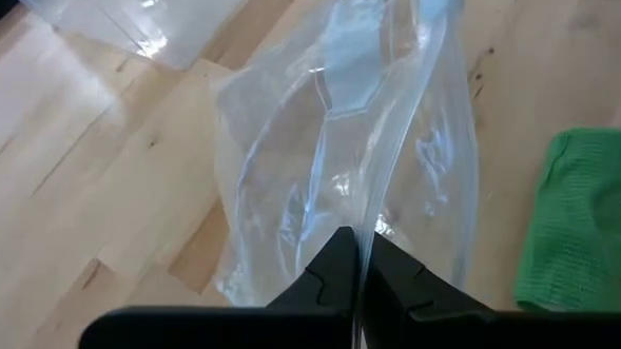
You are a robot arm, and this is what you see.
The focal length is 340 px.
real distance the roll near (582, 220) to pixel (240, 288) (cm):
19.4
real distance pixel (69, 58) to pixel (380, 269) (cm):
40.4
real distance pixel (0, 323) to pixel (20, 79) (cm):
24.0
